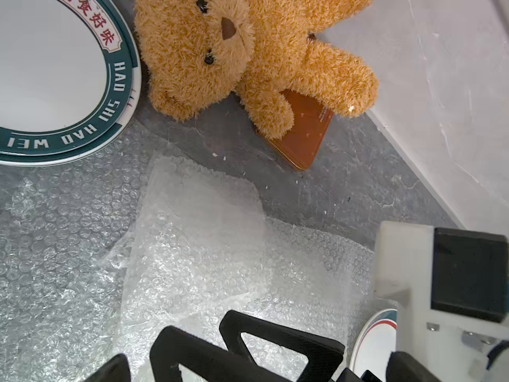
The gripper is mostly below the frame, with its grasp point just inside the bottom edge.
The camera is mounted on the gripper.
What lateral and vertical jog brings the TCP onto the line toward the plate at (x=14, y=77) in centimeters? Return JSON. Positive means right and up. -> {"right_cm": -22.0, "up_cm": 9.3}
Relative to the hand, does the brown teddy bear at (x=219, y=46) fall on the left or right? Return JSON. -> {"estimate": "left"}
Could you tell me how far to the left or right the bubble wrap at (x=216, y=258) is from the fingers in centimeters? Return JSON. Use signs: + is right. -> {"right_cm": -5.5}
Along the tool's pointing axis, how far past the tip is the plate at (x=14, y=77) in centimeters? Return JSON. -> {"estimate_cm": 20.3}
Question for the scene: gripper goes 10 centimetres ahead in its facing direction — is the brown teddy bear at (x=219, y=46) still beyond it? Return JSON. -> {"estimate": true}
